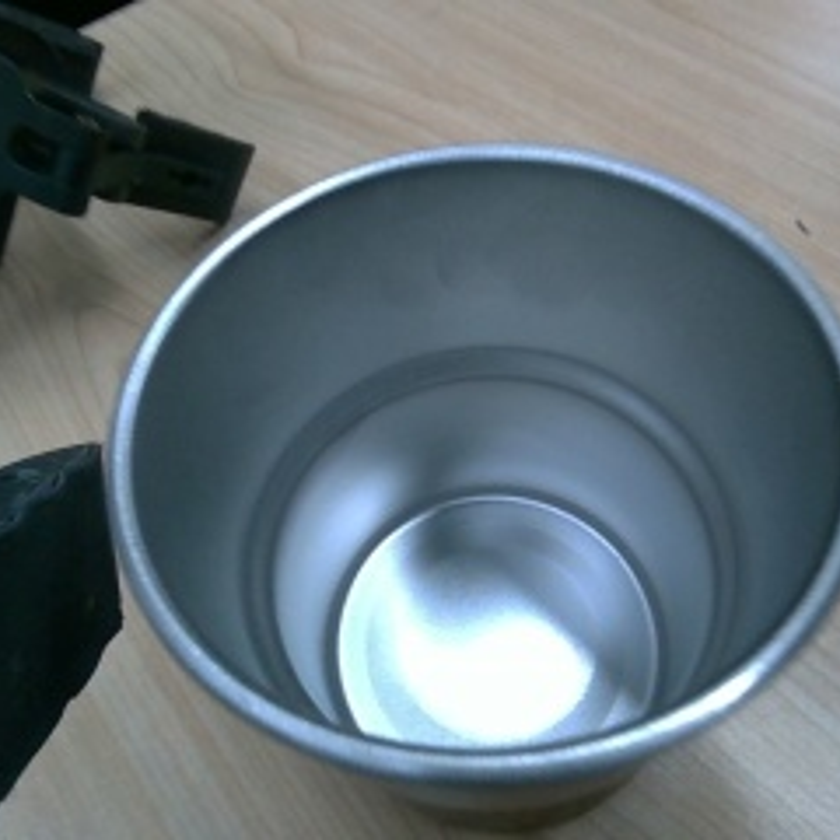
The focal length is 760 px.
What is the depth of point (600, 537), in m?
0.148
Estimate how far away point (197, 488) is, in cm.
9.9
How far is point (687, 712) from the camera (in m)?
0.062
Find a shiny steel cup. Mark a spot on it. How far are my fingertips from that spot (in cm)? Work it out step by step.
Where the fingertips would meet: pixel (482, 463), depth ~ 11.2 cm
Shiny steel cup: pixel (488, 526), depth ~ 15.3 cm
Ahead = object depth - fingertip depth = 15.3 - 11.2 = 4.1 cm
Right of the fingertips ~ 0.4 cm
Down from the fingertips ~ 1.5 cm
Total distance = sqrt(ahead**2 + right**2 + down**2) = sqrt(4.1**2 + 0.4**2 + 1.5**2) = 4.4 cm
